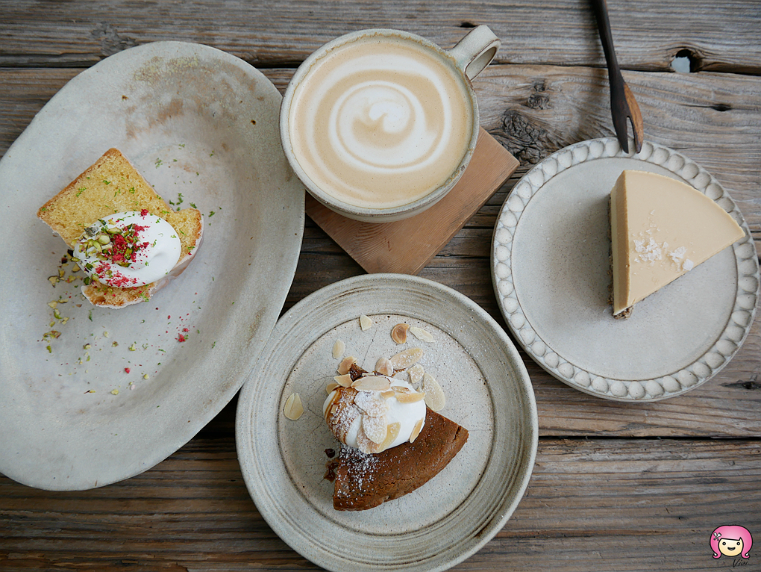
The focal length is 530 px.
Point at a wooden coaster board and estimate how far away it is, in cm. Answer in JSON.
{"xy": [421, 226], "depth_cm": 32.8}
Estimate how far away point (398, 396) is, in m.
0.298
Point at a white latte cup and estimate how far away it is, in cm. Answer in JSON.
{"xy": [383, 120], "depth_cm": 28.1}
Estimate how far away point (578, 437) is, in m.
0.346
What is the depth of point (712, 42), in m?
0.364
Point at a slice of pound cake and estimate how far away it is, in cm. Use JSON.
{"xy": [122, 232], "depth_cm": 28.9}
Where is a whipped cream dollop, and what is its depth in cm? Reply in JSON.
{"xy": [127, 249], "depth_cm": 28.7}
